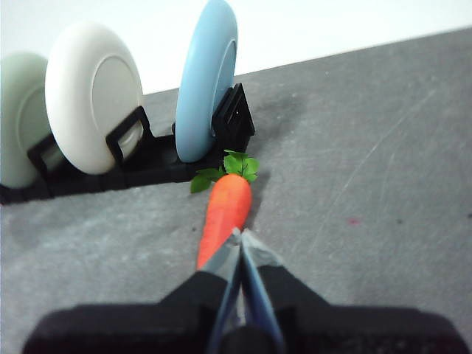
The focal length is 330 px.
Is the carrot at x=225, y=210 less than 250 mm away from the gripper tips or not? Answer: Yes.
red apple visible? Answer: No.
